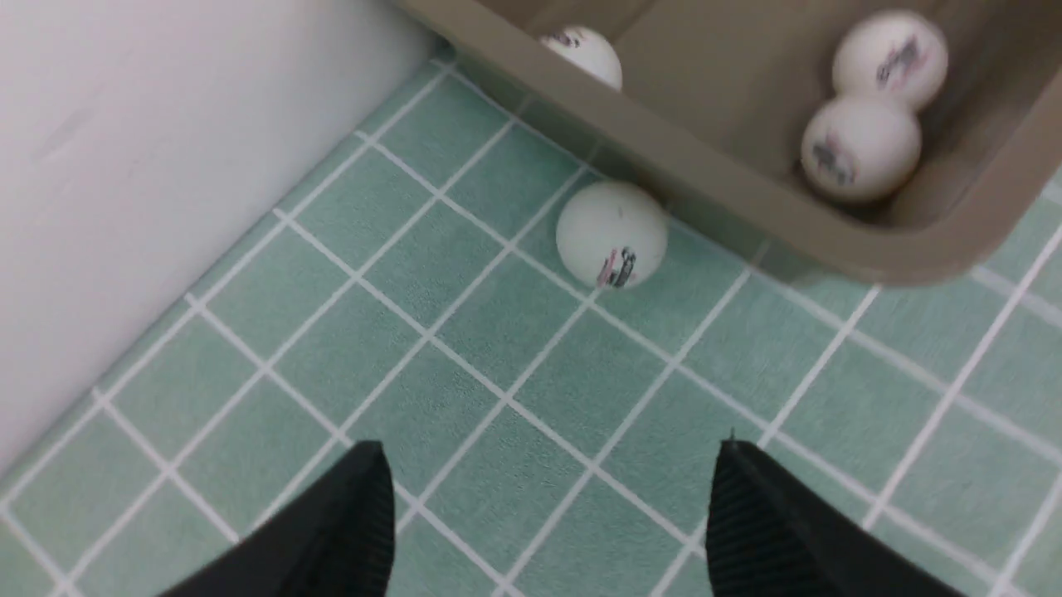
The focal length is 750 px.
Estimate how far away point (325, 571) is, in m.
0.085
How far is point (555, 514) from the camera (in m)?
0.272
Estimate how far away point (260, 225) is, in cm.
33.1
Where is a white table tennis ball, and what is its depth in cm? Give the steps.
Position in the image: (614, 220)
Endpoints: (556, 229), (667, 239)
Size in the image = √((667 − 556)² + (239 − 229)²) = 111 px
Real size ≈ 4.4 cm
Distance from the camera = focal length × real size ÷ size in the image = 750 × 4.4 ÷ 111 = 29.7 cm
